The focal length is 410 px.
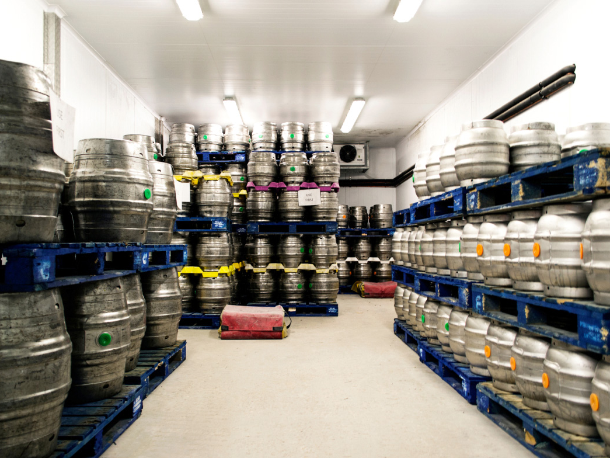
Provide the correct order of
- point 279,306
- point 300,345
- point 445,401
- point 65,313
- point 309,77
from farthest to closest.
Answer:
point 309,77
point 279,306
point 300,345
point 445,401
point 65,313

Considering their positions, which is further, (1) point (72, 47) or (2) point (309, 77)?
(2) point (309, 77)

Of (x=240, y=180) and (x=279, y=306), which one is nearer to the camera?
(x=279, y=306)

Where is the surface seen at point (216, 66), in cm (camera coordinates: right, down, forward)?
(-164, -302, 752)

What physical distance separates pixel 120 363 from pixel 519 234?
9.96 feet

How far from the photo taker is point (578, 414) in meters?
2.29

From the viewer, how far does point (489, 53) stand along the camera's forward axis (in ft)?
22.5

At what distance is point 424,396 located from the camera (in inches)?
145

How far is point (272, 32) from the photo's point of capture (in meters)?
6.26

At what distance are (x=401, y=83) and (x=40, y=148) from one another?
7.53 meters

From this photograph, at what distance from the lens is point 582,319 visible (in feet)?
7.32

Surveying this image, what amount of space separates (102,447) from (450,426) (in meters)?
2.46

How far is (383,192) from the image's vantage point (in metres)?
13.8

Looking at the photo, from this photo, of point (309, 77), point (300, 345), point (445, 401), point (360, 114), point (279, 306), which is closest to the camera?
point (445, 401)

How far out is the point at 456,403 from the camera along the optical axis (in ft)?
11.6

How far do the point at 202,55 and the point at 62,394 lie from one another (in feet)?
20.6

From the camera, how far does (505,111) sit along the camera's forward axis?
20.8 ft

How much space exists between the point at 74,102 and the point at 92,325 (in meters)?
4.57

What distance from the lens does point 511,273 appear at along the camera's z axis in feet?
9.91

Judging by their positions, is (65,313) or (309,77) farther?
(309,77)

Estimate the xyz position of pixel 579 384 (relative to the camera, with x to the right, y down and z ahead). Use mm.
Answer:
(1526, 862, 2283)

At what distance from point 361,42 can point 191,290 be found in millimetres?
4939

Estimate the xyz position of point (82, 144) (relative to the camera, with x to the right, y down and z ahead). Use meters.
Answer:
(-1.74, -0.66, 3.15)
